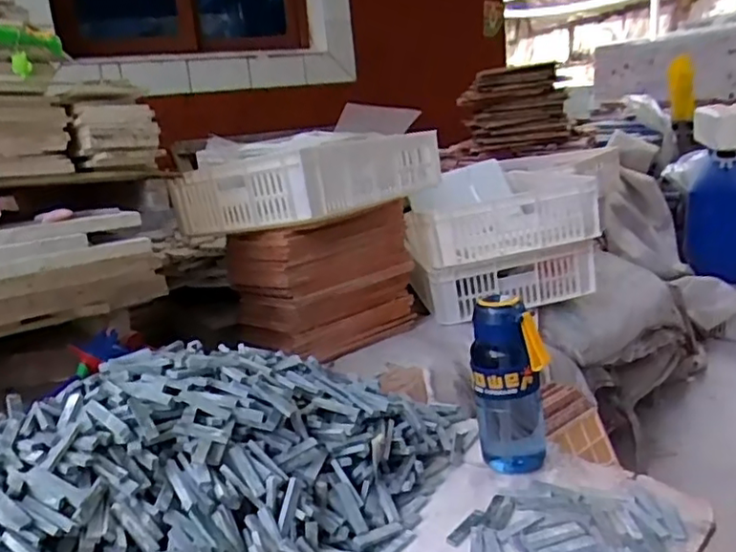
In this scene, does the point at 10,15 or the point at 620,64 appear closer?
the point at 10,15

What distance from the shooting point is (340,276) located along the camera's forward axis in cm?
131.9

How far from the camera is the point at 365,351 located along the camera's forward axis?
51.50 inches

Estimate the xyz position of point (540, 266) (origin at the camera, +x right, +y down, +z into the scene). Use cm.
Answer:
(41.5, -2.2, 149.3)

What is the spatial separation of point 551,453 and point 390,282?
670 mm

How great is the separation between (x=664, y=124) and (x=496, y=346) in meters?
2.003

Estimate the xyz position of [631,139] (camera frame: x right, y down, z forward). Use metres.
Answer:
(1.054, -0.545, 2.483)

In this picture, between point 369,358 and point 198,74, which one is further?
point 198,74

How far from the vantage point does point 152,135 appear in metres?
0.995

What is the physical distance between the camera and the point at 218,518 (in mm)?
607

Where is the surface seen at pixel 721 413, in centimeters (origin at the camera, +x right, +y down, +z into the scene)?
(92.9, 36.1, 163.2)

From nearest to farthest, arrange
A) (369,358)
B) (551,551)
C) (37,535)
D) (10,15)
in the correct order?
(37,535) → (551,551) → (10,15) → (369,358)

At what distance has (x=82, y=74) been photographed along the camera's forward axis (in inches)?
84.88

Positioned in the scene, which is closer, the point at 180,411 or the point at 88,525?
the point at 88,525

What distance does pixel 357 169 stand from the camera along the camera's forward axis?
1.387 m

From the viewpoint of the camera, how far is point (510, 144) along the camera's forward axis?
2.476 metres

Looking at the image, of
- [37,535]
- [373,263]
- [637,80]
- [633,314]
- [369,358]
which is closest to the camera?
[37,535]

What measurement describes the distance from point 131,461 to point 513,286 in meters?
1.097

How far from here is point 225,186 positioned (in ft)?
4.001

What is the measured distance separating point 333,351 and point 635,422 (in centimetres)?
81.9

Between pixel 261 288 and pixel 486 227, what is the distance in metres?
0.738

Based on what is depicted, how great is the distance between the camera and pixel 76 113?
0.951m

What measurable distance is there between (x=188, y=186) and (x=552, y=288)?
0.882 metres
